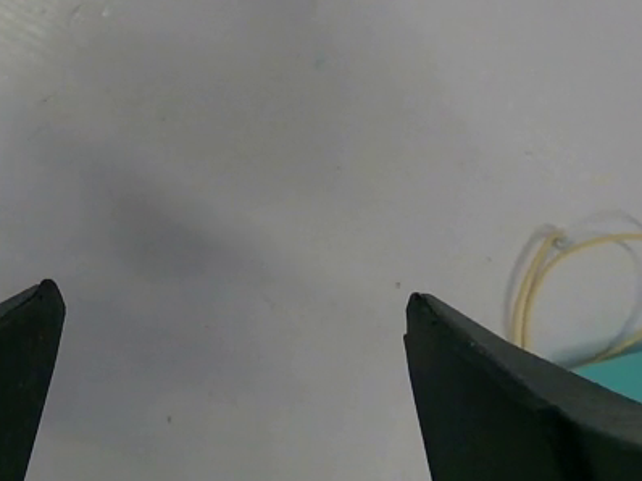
In camera coordinates, pixel (460,254) has a depth of 37 centimetres.
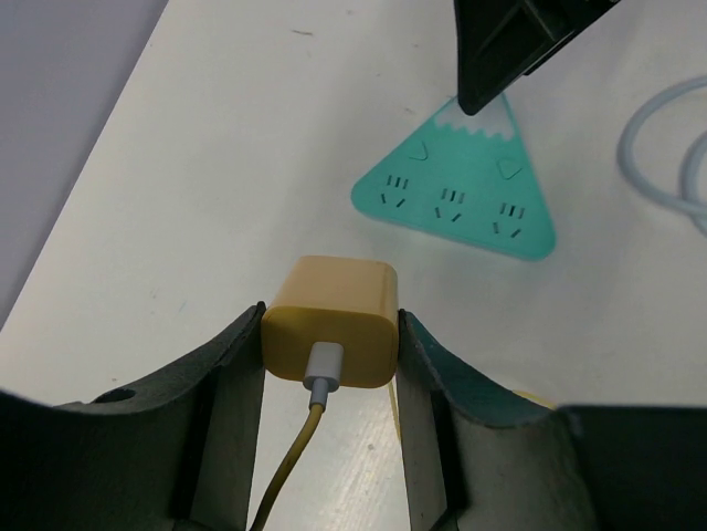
In camera coordinates, pixel (355,90) has a depth of 38 centimetres.
